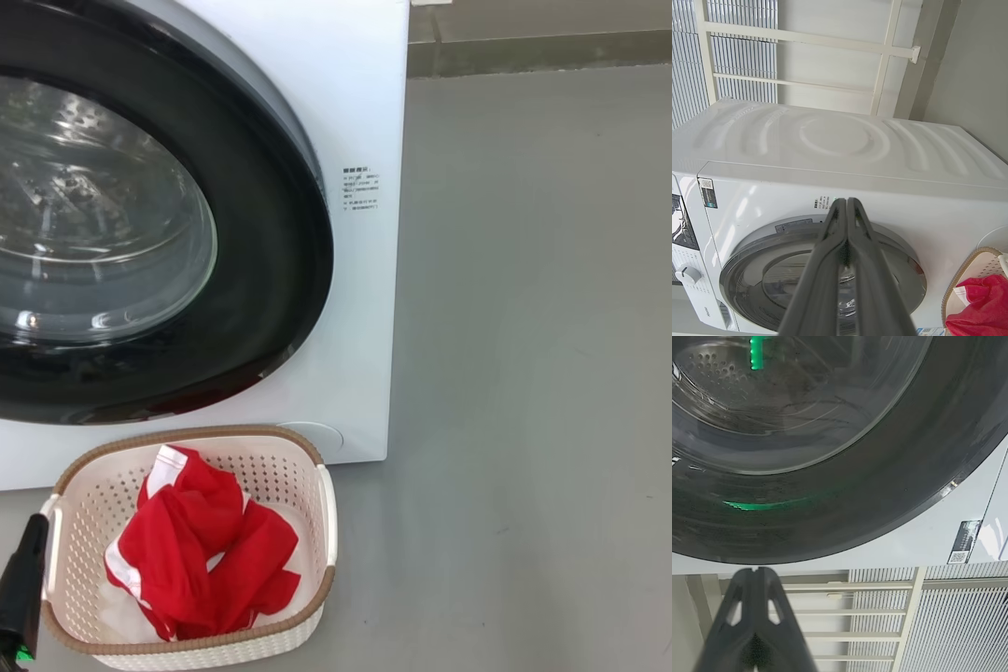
Q: Taking depth into account, what's the distance between the surface at (999, 502) and the surface at (759, 399)?
A: 0.306 metres
Q: Which of the surface at (911, 341) and the surface at (861, 652) is the camera farther from?
A: the surface at (861, 652)
Q: Need depth of the surface at (759, 399) from the camera.
A: 0.387 metres
